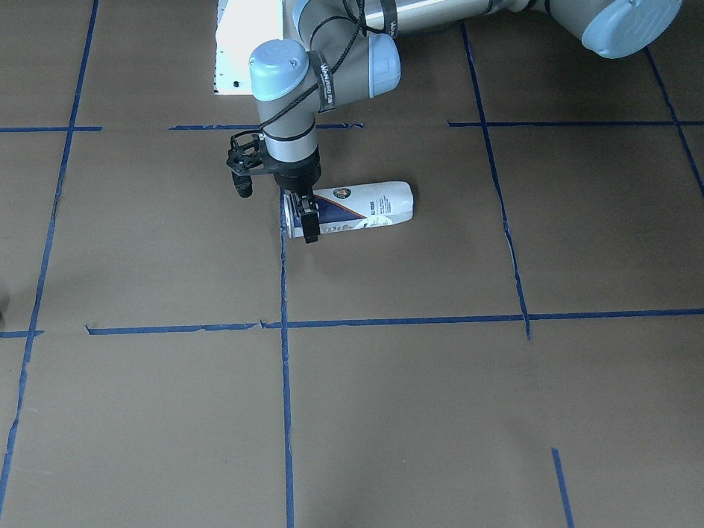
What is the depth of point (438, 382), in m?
0.809
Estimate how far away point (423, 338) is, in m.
0.836
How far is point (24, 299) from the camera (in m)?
0.832
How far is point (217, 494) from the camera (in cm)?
72.8
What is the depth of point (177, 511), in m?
0.721
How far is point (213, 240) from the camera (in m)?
0.887
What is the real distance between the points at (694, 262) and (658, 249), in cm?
6.3
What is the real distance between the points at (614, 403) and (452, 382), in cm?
25.5
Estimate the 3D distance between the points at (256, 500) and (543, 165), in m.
0.776
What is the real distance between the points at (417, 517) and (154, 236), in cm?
60.7
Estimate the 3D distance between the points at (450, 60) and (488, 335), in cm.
59.6
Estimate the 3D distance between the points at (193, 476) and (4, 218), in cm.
54.9
